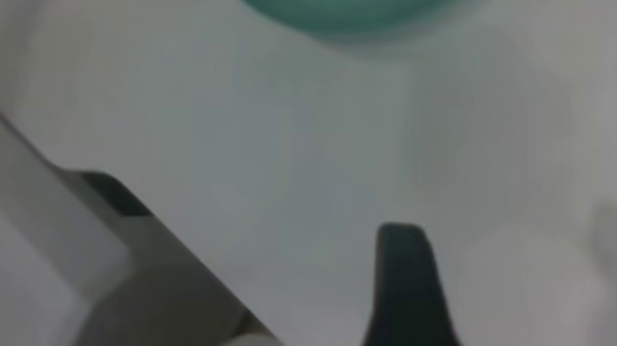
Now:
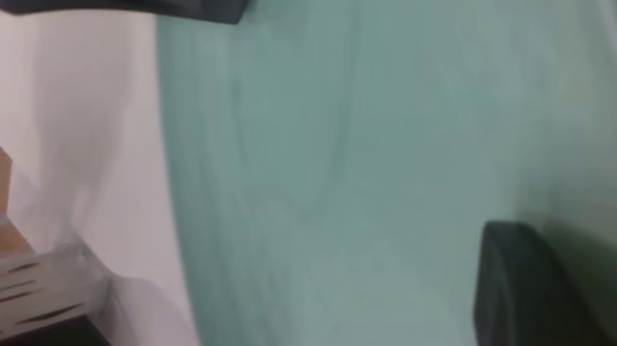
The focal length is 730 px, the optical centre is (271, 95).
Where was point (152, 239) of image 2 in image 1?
[127, 133]
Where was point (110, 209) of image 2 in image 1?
[76, 102]
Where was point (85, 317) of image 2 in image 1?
out of view
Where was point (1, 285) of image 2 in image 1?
out of view
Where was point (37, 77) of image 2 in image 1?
out of view
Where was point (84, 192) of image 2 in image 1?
[44, 84]
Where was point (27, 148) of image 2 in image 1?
out of view
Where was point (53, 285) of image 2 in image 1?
out of view
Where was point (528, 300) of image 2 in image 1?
on the gripper
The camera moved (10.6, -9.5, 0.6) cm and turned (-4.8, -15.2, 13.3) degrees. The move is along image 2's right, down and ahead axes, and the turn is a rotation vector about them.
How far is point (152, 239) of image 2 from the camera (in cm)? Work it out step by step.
In image 1: (127, 133)
Lens distortion: small
Corrected for the turn = (127, 133) rotated by (4.8, 15.2, -13.3) degrees = (326, 81)
Shift in x = 326 - 152 = 174 px
Pixels from centre = 326 - 271 = 55 px
Depth = (focal length * move right - pixels from centre * move ahead) / shift = (730 * 10.6 - 55 * 0.6) / 174 = (7738 - 33) / 174 = 7705 / 174 = 44.3 cm
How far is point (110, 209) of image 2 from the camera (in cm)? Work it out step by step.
In image 1: (76, 102)
Lens distortion: small
Corrected for the turn = (76, 102) rotated by (4.8, 15.2, -13.3) degrees = (272, 63)
Shift in x = 272 - 110 = 162 px
Pixels from centre = 272 - 271 = 1 px
Depth = (focal length * move right - pixels from centre * move ahead) / shift = (730 * 10.6 - 1 * 0.6) / 162 = (7738 - 0.6) / 162 = 7737.4 / 162 = 47.8 cm
